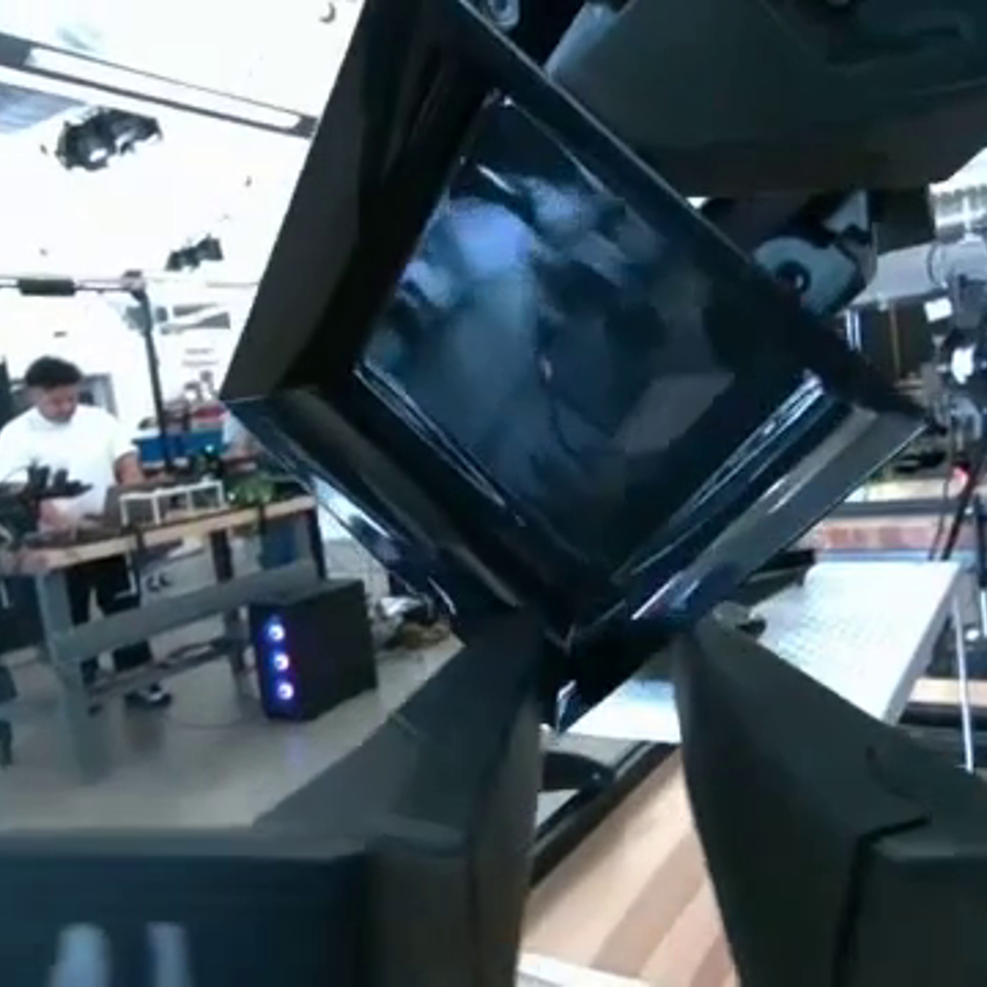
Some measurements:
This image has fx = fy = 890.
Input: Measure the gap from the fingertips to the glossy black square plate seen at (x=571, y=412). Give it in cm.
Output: 3 centimetres
